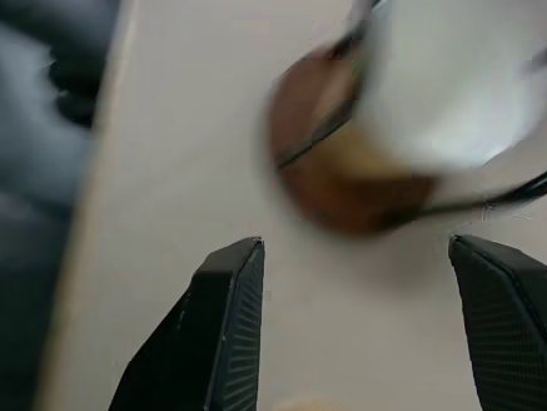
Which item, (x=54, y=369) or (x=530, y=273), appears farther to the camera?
(x=54, y=369)

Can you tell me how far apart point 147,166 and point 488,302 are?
0.200 metres

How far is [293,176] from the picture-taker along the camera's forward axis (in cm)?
25.9

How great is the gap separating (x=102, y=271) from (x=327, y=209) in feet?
0.382

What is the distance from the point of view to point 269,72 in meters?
0.269

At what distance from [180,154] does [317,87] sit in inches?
3.19

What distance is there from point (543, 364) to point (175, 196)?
21.0 centimetres

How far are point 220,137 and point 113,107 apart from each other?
0.180ft

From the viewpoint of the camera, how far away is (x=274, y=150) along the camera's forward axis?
0.260 metres

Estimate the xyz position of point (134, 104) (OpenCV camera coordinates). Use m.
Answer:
(-0.069, -0.051, 0.252)

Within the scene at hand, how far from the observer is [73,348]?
24.0 centimetres

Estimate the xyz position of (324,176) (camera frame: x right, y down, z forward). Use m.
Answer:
(0.028, -0.016, 0.262)

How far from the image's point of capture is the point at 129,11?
25.5 centimetres

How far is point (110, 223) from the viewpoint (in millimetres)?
246

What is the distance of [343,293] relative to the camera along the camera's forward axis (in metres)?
0.261

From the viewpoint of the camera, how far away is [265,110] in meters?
0.266

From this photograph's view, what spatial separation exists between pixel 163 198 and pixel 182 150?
0.086 feet

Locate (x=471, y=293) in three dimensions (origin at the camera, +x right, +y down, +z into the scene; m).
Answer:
(0.038, 0.017, 0.092)

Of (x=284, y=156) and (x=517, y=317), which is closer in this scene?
(x=517, y=317)

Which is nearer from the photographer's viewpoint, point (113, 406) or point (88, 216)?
point (113, 406)

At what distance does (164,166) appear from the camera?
0.253 metres
